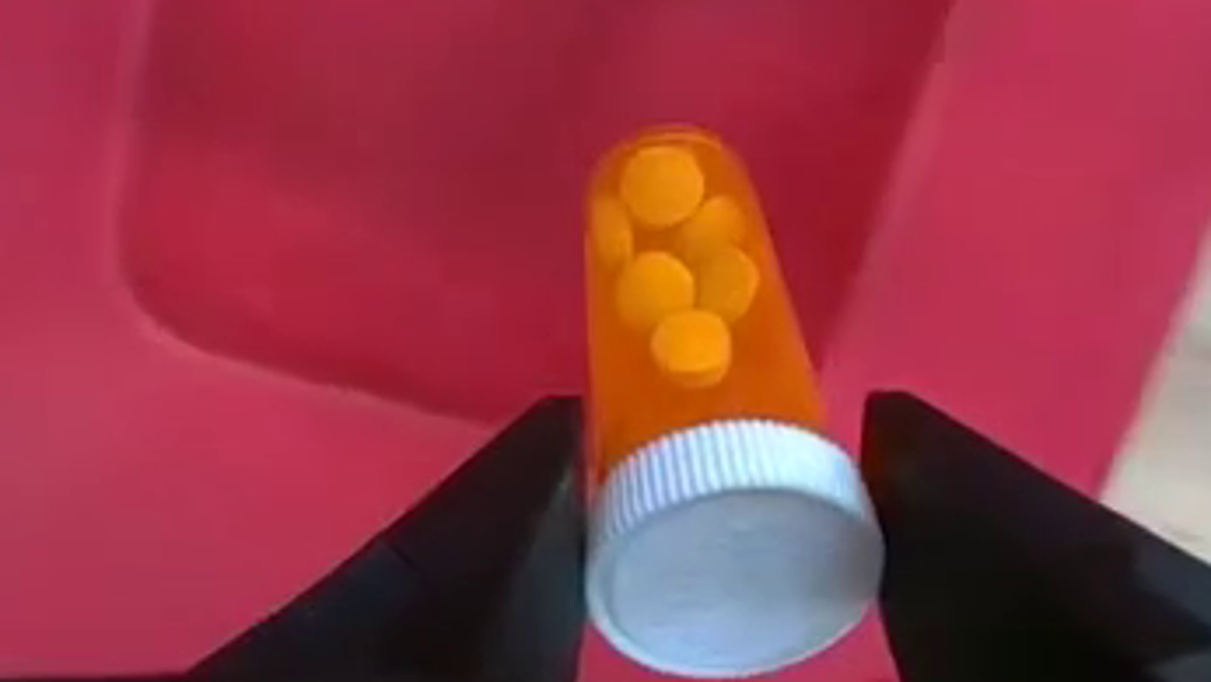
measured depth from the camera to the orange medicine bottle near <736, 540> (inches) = 4
